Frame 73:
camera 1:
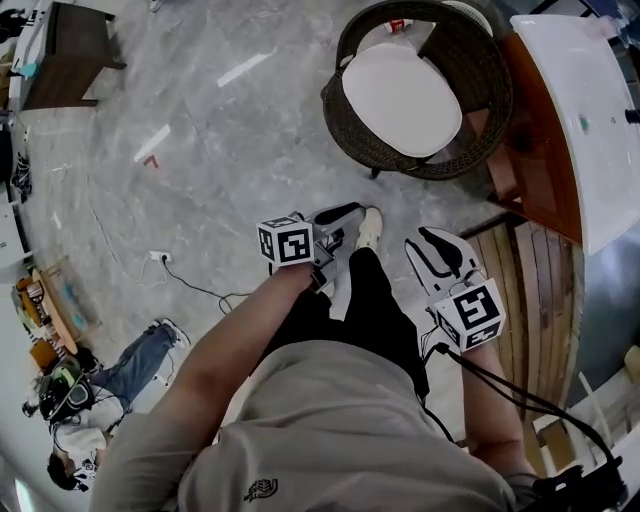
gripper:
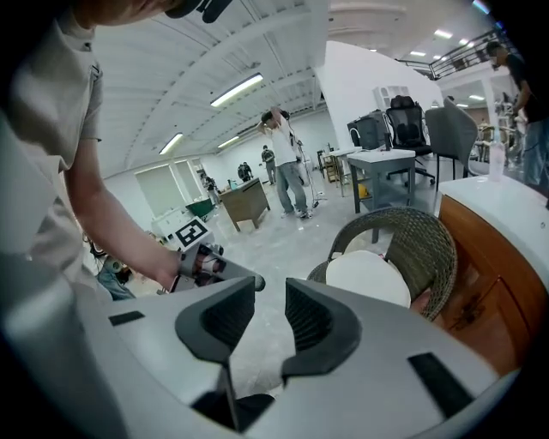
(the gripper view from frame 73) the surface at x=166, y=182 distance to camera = 14.6 ft
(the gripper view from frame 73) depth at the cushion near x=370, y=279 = 1.5 ft
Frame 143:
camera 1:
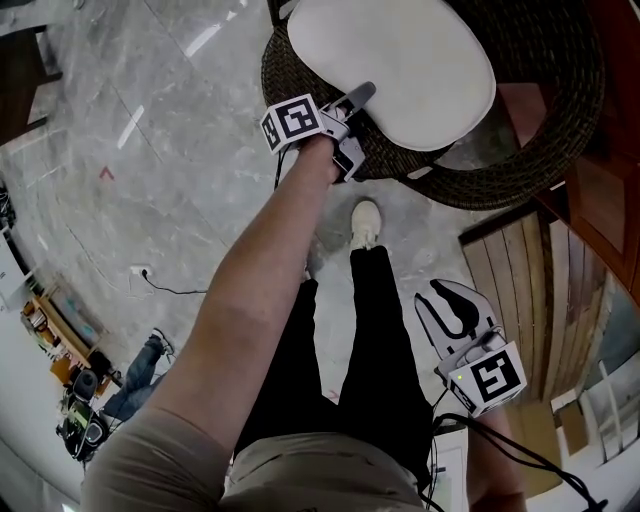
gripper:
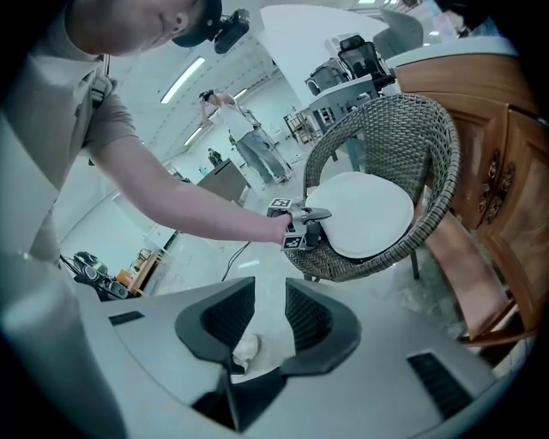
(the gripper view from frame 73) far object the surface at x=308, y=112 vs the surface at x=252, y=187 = the surface at x=308, y=112
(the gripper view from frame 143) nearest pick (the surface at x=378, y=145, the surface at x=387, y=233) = the surface at x=387, y=233
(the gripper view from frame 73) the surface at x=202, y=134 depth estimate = 13.4 ft
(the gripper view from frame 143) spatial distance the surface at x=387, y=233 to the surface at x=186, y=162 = 23.2 ft
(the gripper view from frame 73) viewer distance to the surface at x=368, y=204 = 4.3 ft
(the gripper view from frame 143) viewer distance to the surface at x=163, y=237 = 12.0 ft
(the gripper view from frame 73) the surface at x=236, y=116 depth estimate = 12.4 ft
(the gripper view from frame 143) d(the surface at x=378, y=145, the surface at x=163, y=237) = 17.7 ft
